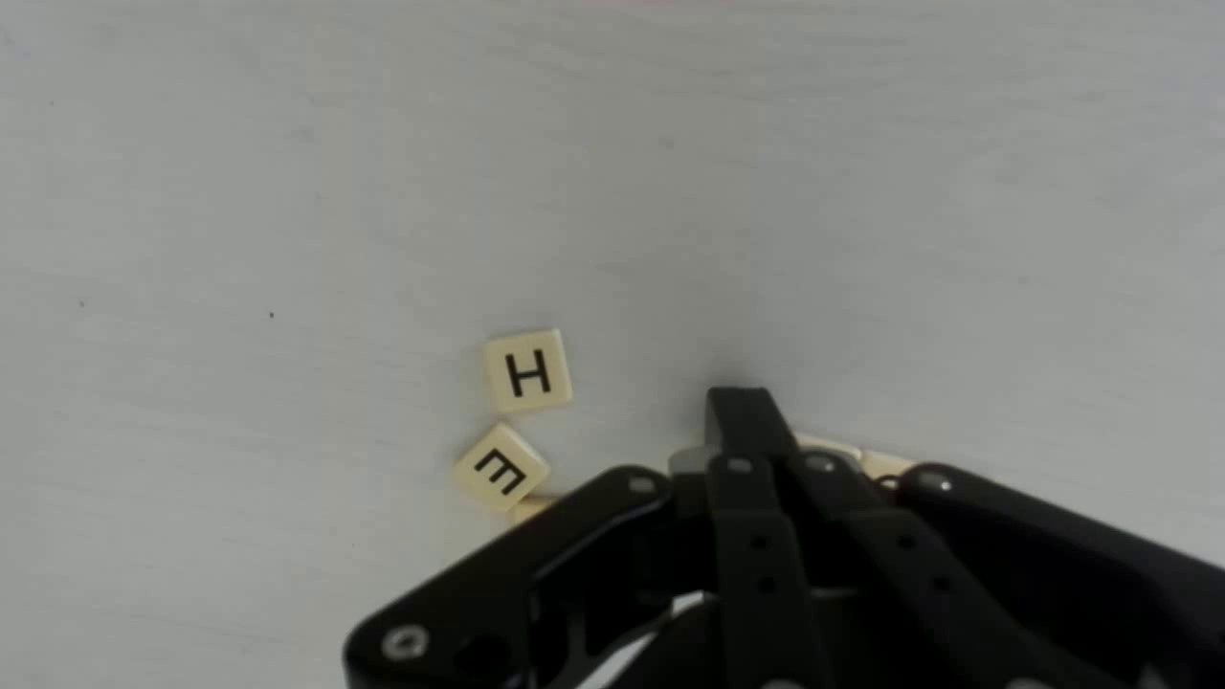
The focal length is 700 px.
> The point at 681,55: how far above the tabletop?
0.0 cm
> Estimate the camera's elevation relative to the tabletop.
16.2 cm
